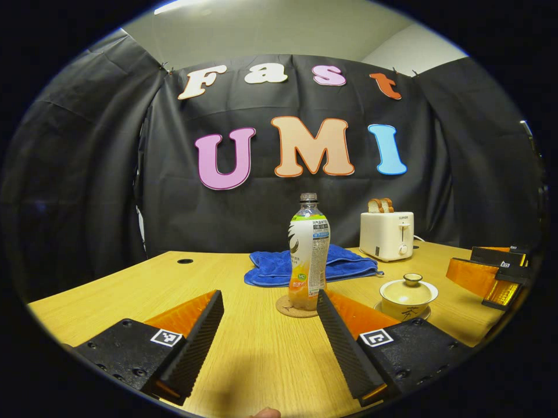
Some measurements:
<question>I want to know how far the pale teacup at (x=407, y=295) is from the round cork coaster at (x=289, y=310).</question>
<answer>around 18.7 centimeters</answer>
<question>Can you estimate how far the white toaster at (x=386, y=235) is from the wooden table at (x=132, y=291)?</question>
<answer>around 67.5 centimeters</answer>
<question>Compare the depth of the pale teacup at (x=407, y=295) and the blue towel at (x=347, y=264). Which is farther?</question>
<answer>the blue towel</answer>
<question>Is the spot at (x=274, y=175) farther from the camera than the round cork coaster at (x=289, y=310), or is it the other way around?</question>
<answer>the spot at (x=274, y=175)</answer>
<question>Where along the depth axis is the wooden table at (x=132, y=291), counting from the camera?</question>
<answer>around 28.0 centimeters</answer>
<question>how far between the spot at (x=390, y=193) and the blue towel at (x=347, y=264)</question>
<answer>around 49.5 centimeters</answer>
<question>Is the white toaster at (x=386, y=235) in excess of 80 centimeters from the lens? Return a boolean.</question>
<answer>false</answer>
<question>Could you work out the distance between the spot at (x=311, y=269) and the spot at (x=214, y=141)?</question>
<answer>around 72.8 centimeters</answer>
